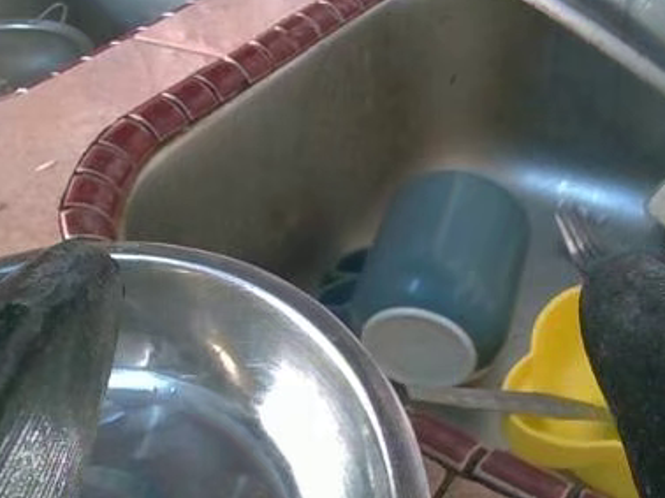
Operator: Range to the spot at (331,338)?
Robot: 147 millimetres
Operator: depth of the spot at (53,278)
Robot: 83 millimetres
Operator: Give me the depth of the spot at (505,342).
Robot: 348 millimetres
Operator: Which is nearer to us in this shot, the spot at (356,389) or the spot at (468,44)?
Robot: the spot at (356,389)
Operator: At what distance from the camera does the spot at (145,426) appear?
Robot: 161 millimetres
Operator: Quick one: depth of the spot at (303,296)?
Robot: 158 millimetres
Operator: Between the spot at (53,278) and the spot at (356,389), how far is it?
Robot: 70 millimetres
Operator: distance from the spot at (468,44) to the spot at (505,342)?
Robot: 193 millimetres
